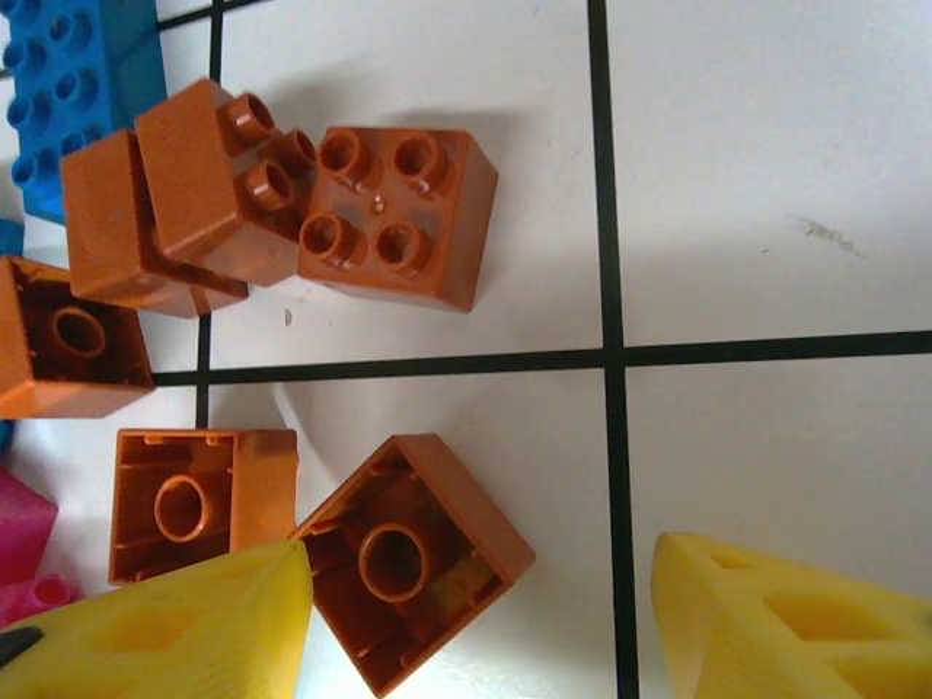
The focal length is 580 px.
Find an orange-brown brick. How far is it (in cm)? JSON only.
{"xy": [399, 210], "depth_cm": 10.8}
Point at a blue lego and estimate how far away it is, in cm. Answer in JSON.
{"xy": [82, 58], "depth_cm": 14.2}
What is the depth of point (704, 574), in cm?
7.4
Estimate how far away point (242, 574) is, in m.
0.077
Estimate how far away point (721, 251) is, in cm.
10.7
